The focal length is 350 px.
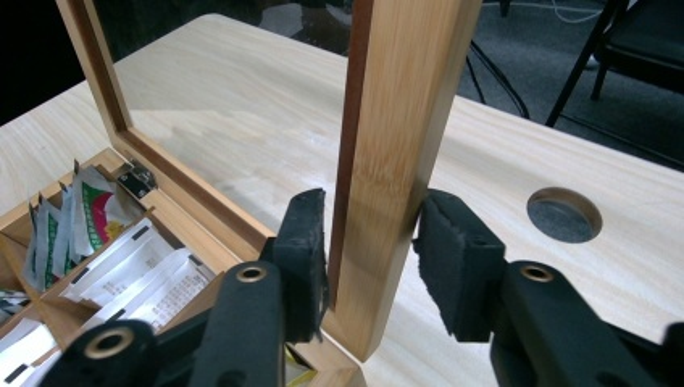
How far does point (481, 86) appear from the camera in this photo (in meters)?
1.328

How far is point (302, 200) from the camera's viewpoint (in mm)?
91

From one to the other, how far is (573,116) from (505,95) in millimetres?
233

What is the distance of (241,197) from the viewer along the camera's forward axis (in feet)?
0.986

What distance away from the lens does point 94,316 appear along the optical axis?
18.8 cm

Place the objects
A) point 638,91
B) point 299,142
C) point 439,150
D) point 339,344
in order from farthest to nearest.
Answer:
point 638,91
point 299,142
point 439,150
point 339,344

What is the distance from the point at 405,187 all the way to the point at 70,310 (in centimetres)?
20.7

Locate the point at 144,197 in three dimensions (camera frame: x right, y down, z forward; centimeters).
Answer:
(-12.1, 0.3, 21.3)

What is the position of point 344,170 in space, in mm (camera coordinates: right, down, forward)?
(1, -5, 80)

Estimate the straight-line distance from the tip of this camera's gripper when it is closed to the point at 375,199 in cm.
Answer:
3.4

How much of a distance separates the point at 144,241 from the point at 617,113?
4.634 ft

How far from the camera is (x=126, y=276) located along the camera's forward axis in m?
0.199

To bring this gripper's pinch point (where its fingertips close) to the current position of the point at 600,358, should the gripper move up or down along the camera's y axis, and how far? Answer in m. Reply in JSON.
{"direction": "down", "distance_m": 0.017}

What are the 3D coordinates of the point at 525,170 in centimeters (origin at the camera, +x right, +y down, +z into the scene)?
(15.1, -1.9, 28.8)

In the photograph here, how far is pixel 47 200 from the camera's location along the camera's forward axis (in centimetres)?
22.1

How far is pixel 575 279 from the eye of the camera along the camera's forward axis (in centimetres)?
22.8

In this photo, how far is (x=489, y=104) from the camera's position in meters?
1.261

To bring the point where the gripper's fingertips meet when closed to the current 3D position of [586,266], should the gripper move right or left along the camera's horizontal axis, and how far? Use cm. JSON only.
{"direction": "right", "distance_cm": 15.5}

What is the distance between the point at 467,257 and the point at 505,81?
1446mm

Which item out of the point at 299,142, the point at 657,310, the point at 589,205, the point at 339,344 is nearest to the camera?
the point at 339,344

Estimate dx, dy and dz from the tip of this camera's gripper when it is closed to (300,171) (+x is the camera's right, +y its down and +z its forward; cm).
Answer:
(-4.5, -2.6, 20.1)

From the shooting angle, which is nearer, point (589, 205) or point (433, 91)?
point (433, 91)

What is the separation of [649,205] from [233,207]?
29.1 centimetres

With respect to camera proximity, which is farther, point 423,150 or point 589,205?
point 589,205

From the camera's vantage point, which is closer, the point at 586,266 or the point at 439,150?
the point at 586,266

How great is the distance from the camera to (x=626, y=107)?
114.9cm

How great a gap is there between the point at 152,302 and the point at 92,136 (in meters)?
0.286
